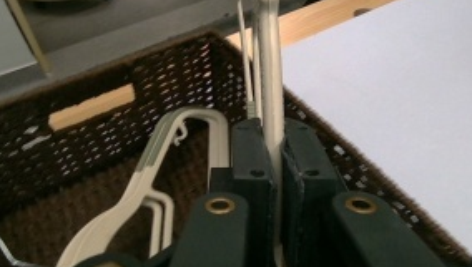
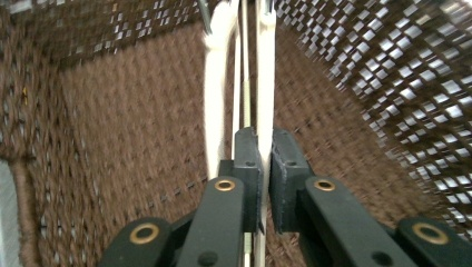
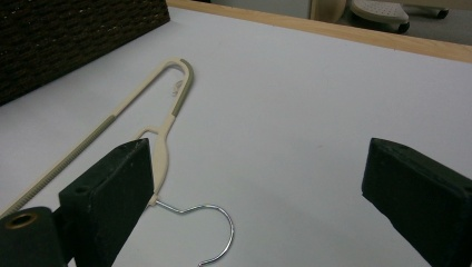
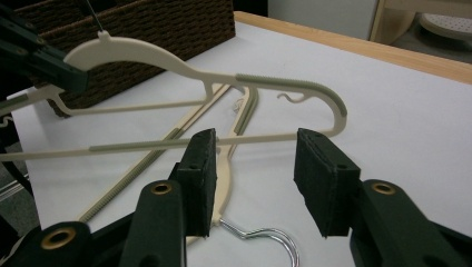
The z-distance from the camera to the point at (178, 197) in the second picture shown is 7.9 in.
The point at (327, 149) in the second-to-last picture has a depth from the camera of 9.2 in.
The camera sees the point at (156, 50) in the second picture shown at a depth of 10.6 in.
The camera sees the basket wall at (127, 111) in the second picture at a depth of 9.3 in.
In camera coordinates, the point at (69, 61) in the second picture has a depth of 10.0 in.
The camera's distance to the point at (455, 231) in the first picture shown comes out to 13.5 in.
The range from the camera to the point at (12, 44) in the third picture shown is 12.9 in.
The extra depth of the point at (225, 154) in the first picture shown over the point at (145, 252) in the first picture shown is 2.4 in.
